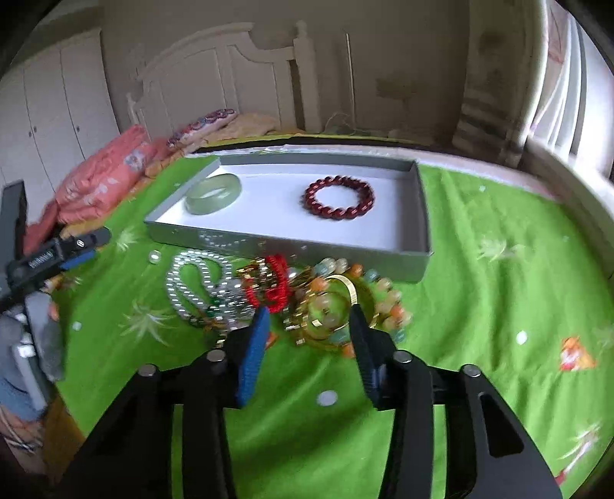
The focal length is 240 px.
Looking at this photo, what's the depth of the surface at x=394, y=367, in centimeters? It's 7.2 cm away.
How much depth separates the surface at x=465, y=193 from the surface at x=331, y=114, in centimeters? Something like 70.3 cm.
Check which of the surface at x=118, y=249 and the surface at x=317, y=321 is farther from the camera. The surface at x=118, y=249 is the farther one.
